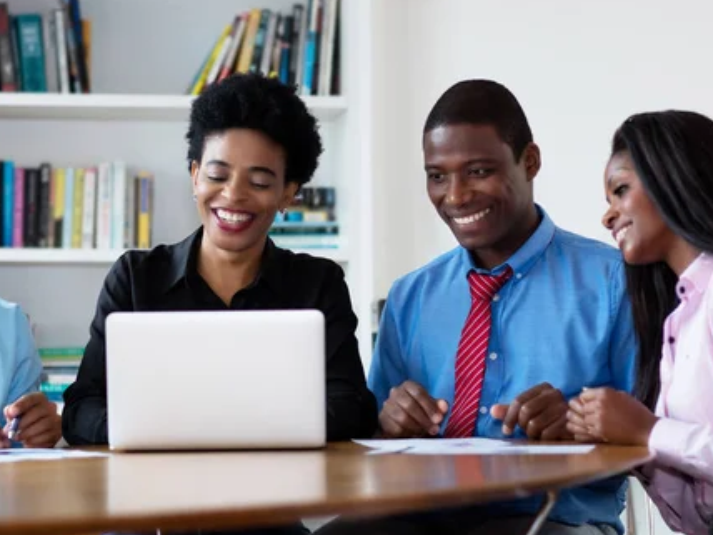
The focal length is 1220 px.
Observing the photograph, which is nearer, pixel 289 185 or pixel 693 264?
pixel 693 264

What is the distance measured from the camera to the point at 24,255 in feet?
11.5

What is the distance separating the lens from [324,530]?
169cm

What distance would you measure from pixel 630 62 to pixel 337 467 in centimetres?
224

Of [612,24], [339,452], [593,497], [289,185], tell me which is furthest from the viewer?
[612,24]

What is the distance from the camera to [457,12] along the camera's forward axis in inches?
144

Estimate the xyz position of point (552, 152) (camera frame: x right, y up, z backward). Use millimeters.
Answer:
(549, 323, -3454)

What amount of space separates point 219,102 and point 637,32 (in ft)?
4.96

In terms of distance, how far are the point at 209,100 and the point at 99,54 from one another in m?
1.66

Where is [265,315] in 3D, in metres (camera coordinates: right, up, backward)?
(-0.12, -0.06, -1.62)

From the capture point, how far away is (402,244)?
3.72m

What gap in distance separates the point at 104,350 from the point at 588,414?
788 millimetres

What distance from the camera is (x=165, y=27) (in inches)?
149

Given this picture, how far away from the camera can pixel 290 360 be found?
5.31 feet

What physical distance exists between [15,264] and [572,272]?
6.97 feet

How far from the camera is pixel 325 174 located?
3.89 meters

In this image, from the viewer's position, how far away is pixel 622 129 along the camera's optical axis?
1894 millimetres

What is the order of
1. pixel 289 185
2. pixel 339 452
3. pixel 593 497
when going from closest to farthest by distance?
pixel 339 452
pixel 593 497
pixel 289 185

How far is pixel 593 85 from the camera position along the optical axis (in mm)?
3378

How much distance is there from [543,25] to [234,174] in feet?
5.36

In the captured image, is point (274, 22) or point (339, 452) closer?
point (339, 452)

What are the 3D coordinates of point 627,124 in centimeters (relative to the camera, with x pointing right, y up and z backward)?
(41, 22, -188)
